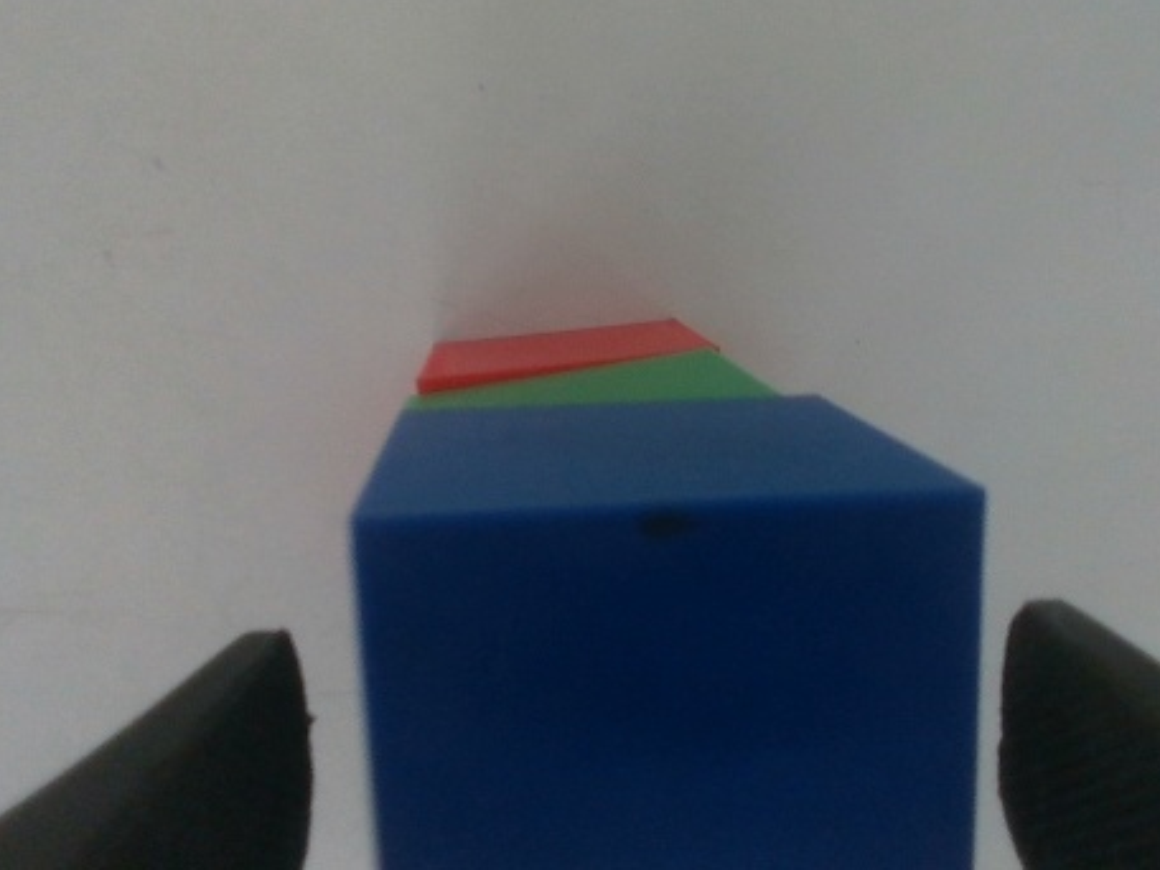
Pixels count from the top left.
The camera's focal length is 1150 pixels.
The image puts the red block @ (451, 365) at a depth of 21.8 centimetres.
